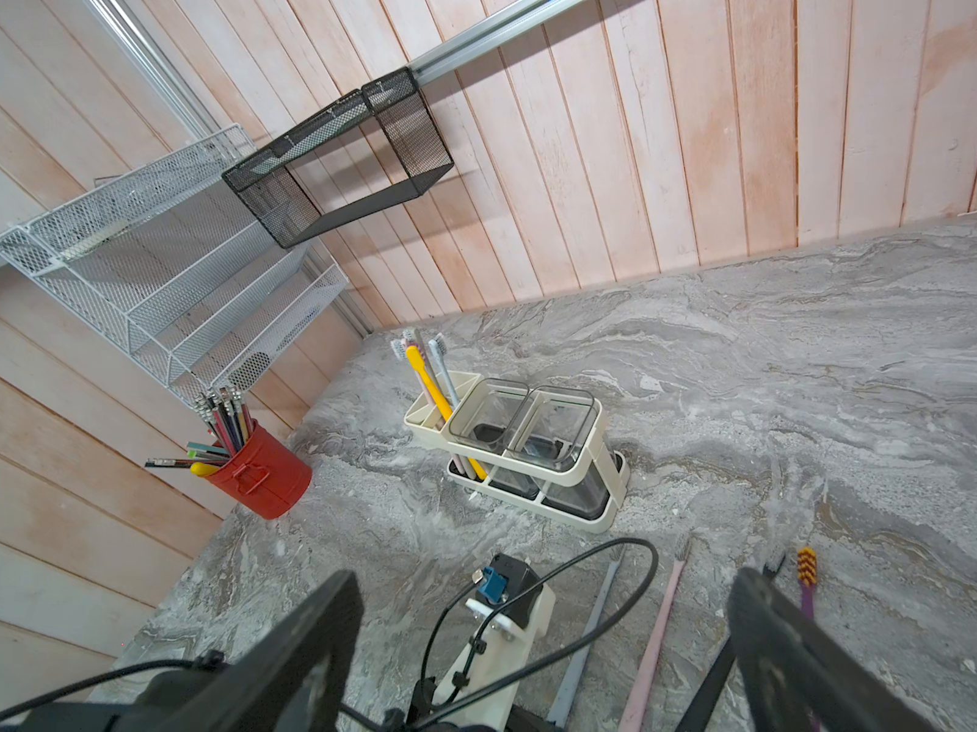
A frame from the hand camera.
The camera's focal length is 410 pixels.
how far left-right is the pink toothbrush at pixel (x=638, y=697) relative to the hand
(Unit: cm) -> 6.8 cm right.
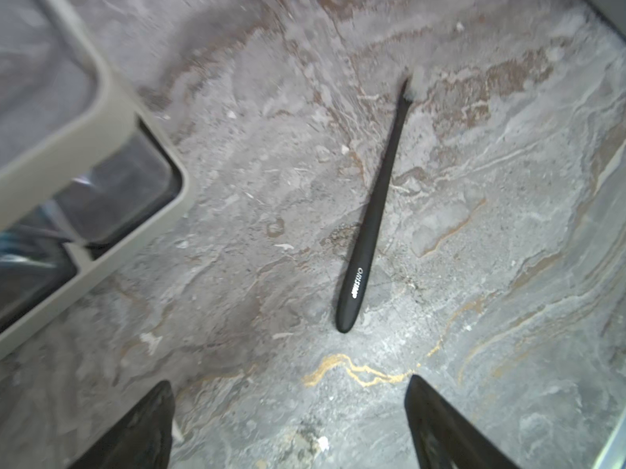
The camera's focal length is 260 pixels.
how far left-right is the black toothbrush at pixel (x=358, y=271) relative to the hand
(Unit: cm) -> 4.7 cm right.
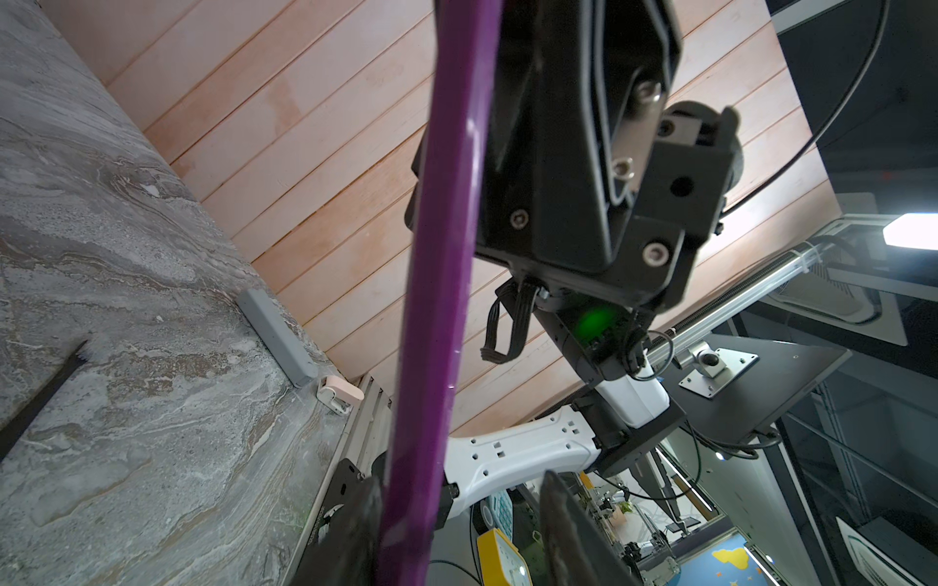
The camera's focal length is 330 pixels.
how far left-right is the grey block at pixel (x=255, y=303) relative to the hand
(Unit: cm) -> 26.9 cm left.
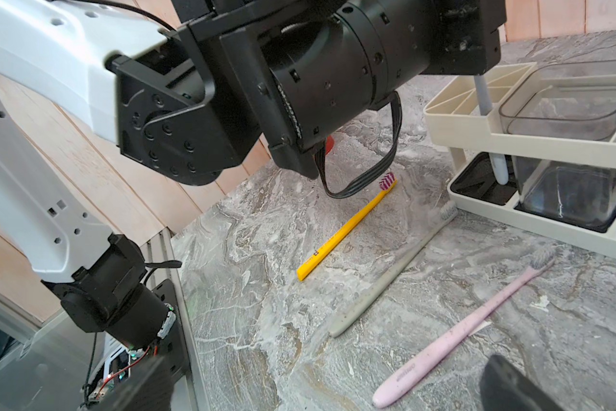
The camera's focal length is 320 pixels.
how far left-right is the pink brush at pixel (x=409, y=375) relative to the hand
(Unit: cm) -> 6.2 cm right.
